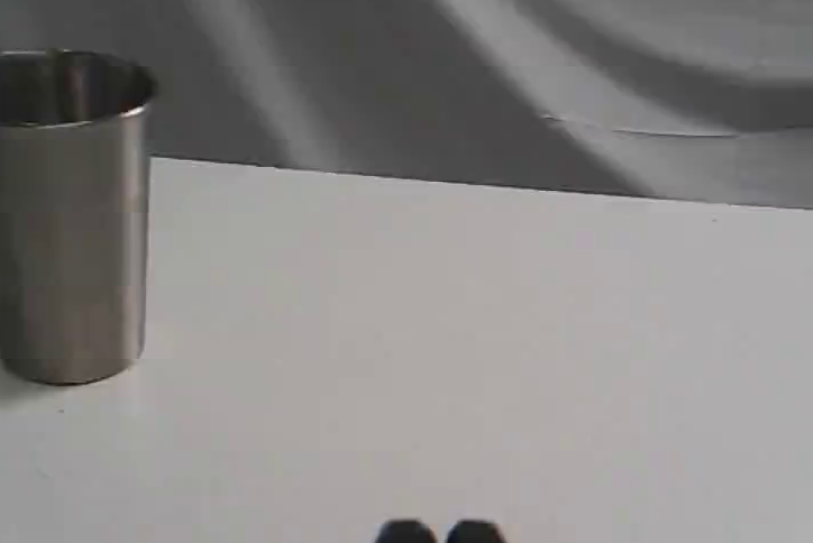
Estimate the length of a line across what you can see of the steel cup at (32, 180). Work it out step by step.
True size: about 14.0 cm
Edges: (25, 378), (38, 51)
Apparent size = sqrt((38 - 25)^2 + (378 - 51)^2) = 327 px
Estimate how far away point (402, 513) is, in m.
0.398
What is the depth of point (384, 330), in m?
0.514
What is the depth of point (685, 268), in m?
0.620
